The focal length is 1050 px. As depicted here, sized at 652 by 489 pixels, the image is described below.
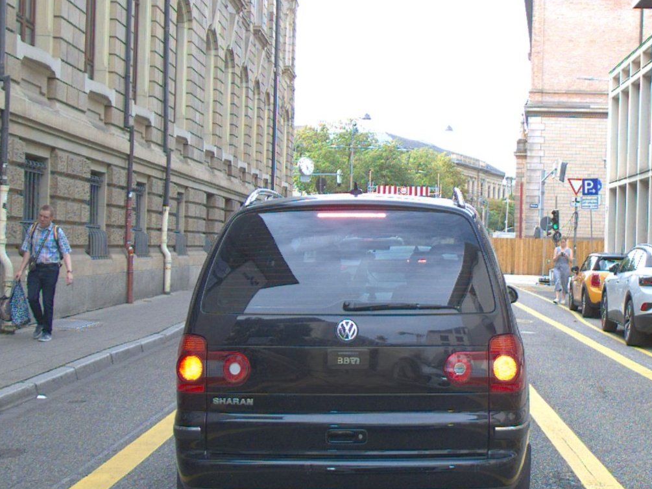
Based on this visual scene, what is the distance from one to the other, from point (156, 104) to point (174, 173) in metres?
2.26

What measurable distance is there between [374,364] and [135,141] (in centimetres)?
1899

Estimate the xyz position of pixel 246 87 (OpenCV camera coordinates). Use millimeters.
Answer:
(-2962, -5665, 40098)

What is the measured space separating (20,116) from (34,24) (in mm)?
2715

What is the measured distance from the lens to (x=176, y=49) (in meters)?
27.3

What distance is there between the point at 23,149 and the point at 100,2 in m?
6.28

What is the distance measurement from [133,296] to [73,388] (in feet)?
35.9

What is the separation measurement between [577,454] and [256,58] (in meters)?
35.5

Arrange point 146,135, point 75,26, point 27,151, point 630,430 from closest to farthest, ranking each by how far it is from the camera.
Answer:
point 630,430 → point 27,151 → point 75,26 → point 146,135

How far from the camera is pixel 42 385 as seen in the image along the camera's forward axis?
11037 mm

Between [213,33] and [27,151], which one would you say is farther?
[213,33]

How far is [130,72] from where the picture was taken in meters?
22.3

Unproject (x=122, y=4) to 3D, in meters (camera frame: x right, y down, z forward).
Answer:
(-4.16, -4.69, 21.93)

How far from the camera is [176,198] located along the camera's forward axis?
27.6m

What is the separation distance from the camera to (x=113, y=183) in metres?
21.4

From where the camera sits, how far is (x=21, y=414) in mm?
10000

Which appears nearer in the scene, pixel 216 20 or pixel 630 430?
pixel 630 430

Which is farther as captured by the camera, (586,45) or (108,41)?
(586,45)

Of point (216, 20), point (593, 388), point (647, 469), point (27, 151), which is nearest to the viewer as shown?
point (647, 469)

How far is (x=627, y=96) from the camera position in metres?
42.0

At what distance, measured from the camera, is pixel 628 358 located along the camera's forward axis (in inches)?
570

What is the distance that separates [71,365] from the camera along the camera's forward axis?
1245 centimetres

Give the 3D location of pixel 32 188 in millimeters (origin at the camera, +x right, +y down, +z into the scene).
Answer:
(-4692, -856, 17310)
